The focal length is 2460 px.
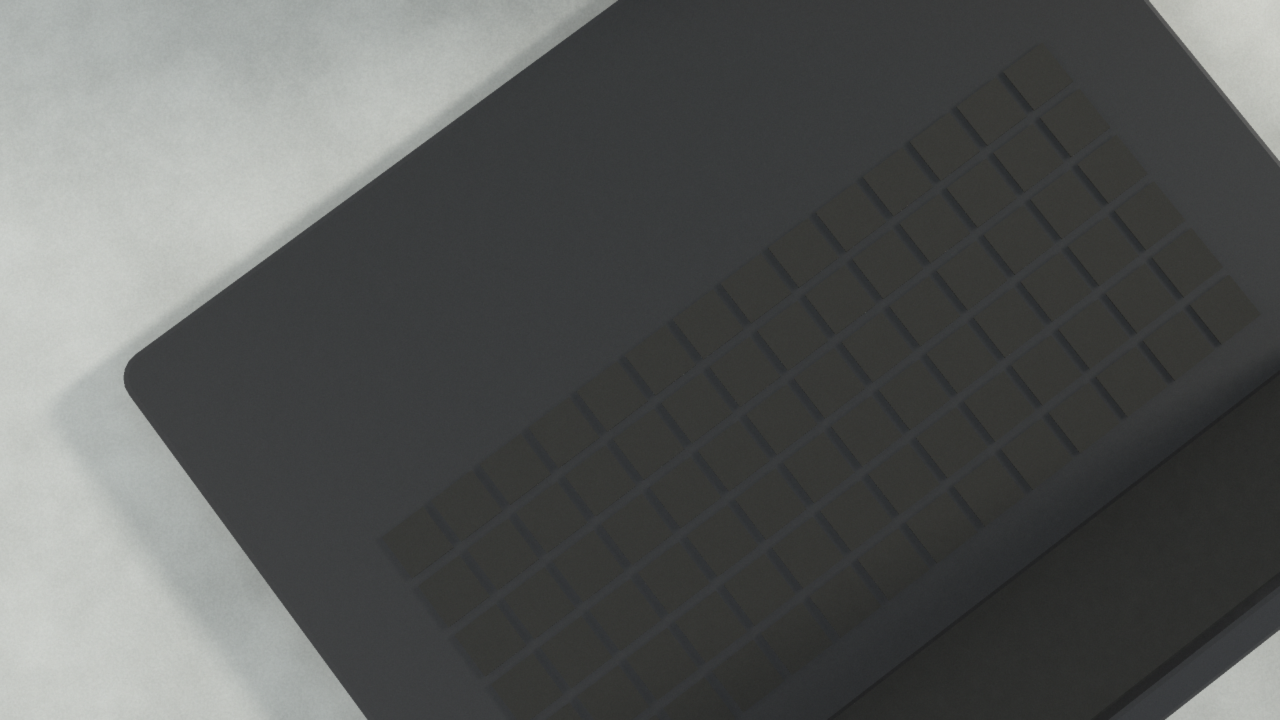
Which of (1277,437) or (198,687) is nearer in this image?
(1277,437)

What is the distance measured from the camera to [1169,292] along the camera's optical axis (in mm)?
779

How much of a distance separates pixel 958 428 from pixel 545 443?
5.10 inches

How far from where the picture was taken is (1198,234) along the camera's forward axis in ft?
2.564

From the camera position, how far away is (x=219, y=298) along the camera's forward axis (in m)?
0.779

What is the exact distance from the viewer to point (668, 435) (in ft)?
2.531

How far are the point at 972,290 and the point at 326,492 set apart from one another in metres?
0.213

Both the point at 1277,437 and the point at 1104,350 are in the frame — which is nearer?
the point at 1277,437

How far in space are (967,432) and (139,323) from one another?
0.873ft

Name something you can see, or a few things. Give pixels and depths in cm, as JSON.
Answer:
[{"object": "laptop", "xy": [772, 378], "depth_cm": 77.4}]

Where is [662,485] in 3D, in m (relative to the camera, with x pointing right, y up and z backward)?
(0.007, -0.039, -0.769)

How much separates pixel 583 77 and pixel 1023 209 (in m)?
0.147

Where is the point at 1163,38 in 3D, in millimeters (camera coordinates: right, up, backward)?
(168, 103, -791)

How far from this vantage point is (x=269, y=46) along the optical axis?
0.803 m

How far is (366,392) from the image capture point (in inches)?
30.49

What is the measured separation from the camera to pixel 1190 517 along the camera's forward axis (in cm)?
67.7

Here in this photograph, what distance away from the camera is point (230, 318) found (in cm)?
77.8
